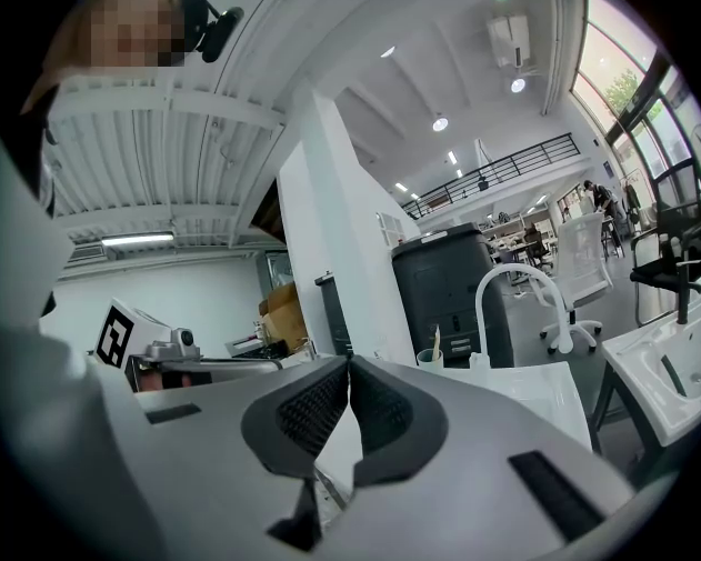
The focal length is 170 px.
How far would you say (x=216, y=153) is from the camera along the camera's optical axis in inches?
47.74

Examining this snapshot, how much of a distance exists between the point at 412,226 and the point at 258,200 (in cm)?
306.0

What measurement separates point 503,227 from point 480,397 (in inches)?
233.63

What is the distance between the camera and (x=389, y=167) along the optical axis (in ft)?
16.709

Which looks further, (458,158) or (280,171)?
(458,158)

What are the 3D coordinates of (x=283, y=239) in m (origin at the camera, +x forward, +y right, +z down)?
(2.988, -1.253, -0.769)

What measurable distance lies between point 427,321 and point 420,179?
632.7 centimetres

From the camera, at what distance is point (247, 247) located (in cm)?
320.5

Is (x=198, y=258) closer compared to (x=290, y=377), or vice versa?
(x=290, y=377)

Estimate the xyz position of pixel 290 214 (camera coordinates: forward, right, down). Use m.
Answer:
(1.591, -0.612, -0.665)

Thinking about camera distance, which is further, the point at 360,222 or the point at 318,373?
the point at 360,222

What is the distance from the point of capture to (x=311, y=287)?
5.175ft

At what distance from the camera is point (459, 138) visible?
12.165 feet

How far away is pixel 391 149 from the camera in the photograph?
4.723 metres

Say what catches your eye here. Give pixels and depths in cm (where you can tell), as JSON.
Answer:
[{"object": "cup", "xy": [429, 358], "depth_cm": 49.0}, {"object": "faucet arch", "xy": [510, 268]}]

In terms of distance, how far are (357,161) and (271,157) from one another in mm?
1103

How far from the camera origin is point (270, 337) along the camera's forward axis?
5.927 feet

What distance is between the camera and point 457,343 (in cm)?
75.6
